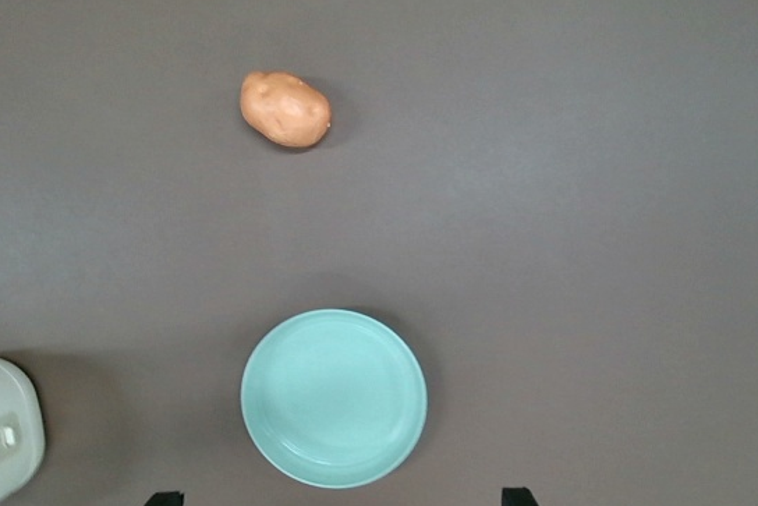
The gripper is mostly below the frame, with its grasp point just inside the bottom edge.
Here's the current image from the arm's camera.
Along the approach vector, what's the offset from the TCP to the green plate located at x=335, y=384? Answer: Looks like 428 millimetres.
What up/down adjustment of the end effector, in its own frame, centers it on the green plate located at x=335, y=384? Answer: Shift 94 millimetres down.
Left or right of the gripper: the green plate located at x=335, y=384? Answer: Should be left.
